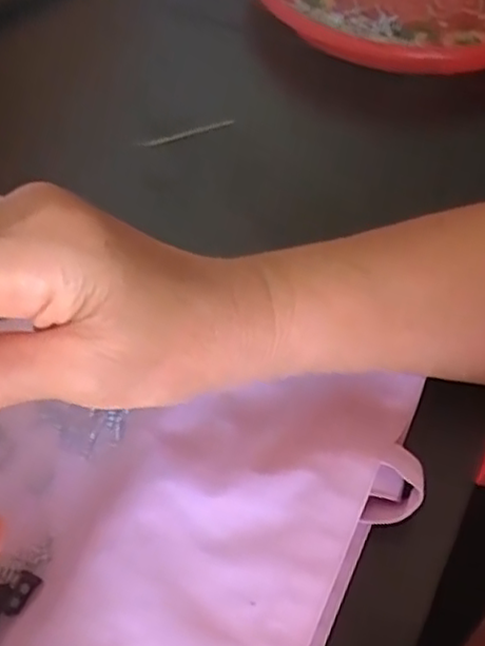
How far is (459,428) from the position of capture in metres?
0.302

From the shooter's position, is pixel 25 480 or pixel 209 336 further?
pixel 25 480

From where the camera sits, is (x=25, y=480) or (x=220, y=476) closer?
(x=220, y=476)

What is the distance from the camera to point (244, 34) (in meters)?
0.466

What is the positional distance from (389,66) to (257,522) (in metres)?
0.302

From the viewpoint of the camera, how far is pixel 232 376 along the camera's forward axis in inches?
9.12

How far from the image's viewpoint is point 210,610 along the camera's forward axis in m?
0.251

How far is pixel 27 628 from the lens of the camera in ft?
0.855

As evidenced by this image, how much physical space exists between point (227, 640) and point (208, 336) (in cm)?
11.2

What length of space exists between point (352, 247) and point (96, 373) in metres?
0.117

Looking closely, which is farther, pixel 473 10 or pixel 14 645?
pixel 473 10

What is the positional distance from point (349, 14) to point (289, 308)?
309mm

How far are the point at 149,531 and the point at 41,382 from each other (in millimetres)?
91

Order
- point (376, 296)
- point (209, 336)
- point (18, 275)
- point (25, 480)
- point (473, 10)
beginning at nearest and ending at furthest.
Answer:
point (18, 275)
point (209, 336)
point (376, 296)
point (25, 480)
point (473, 10)

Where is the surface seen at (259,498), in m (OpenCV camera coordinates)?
(0.007, 0.069, 0.267)

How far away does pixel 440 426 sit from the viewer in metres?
0.304

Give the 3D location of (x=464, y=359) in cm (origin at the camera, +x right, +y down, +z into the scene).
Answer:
(9.0, 1.5, 27.5)

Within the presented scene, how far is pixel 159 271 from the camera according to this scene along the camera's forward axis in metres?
0.211

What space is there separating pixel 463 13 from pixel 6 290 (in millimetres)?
398

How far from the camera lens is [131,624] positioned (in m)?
0.249

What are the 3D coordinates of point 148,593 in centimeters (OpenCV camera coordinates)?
(-3.5, 10.0, 25.4)

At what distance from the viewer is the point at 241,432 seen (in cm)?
29.0

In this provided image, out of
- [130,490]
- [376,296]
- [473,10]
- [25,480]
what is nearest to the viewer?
[376,296]
